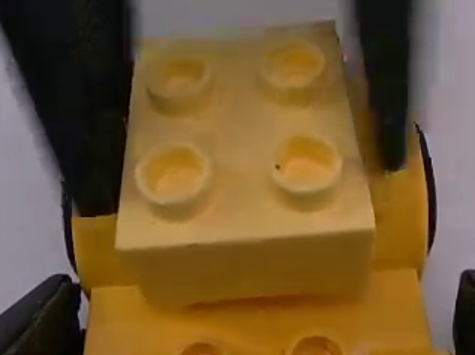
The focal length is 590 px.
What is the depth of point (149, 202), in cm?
7.4
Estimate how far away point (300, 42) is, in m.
0.092
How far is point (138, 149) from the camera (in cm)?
8.2
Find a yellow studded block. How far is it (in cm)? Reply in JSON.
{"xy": [244, 193], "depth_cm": 7.7}
